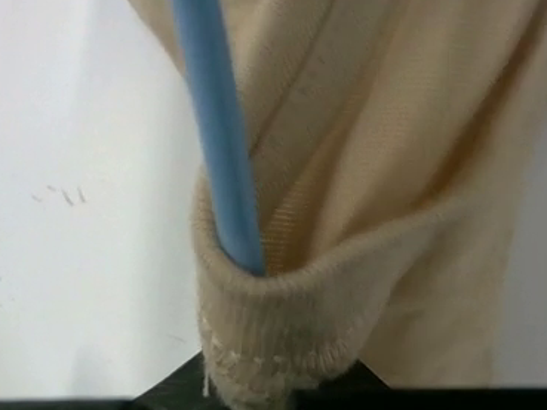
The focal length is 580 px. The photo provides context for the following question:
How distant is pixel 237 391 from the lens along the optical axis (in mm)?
83

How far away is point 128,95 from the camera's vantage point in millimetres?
436

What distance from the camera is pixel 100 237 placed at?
0.465 m

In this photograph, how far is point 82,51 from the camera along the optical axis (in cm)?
46.0

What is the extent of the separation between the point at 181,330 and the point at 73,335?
0.121 meters

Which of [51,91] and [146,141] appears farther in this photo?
[51,91]

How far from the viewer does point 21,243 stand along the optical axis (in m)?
0.521

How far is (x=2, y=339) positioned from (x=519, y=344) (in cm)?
45.9

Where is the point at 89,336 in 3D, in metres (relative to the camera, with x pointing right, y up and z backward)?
(-0.149, -0.108, -0.480)

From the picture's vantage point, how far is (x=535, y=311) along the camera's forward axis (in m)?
0.286

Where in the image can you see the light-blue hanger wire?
(211, 96)

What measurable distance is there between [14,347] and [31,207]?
0.437 ft

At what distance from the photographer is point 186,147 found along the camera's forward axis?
0.410m

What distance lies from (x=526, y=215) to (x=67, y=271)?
1.197ft

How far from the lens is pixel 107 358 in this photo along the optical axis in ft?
1.540

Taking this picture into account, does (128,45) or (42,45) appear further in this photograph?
(42,45)

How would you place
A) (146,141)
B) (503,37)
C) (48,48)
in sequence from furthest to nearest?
(48,48), (146,141), (503,37)

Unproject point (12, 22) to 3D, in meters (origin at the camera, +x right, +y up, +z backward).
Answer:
(-0.217, 0.152, -0.504)
